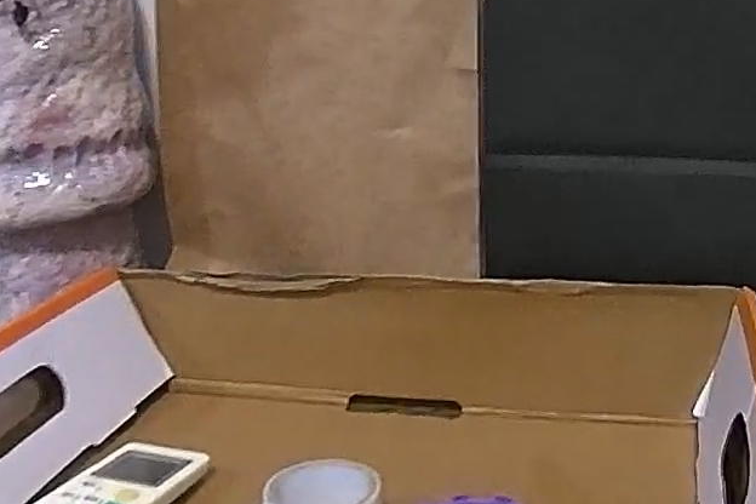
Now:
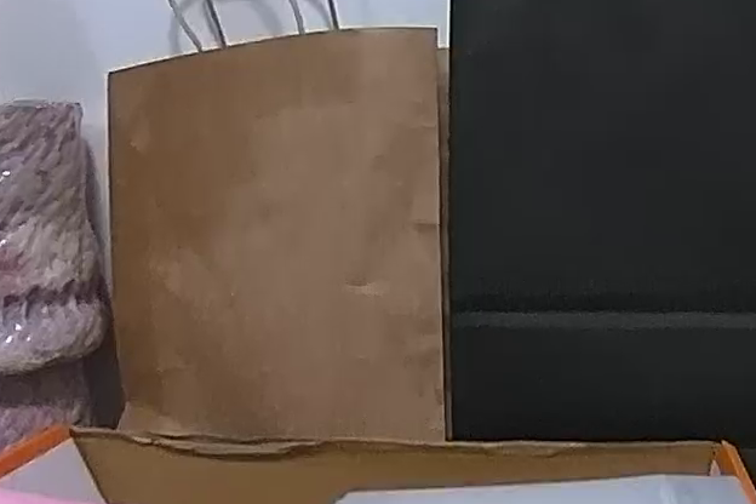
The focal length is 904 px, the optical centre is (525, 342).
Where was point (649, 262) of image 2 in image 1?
[678, 111]
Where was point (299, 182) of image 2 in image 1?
[340, 30]
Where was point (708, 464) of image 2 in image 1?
[728, 312]
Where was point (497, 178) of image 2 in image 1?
[530, 27]
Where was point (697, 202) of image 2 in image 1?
[726, 55]
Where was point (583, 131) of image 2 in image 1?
out of view
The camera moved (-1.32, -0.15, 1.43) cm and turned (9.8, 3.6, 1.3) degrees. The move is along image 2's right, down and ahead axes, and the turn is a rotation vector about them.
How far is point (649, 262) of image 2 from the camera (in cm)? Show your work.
Same point in image 1: (678, 111)
Lens distortion: too large to triangulate
Estimated depth ≈ 40.3 cm
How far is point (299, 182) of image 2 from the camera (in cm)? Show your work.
Same point in image 1: (340, 30)
Lens distortion: too large to triangulate
Estimated depth ≈ 45.5 cm
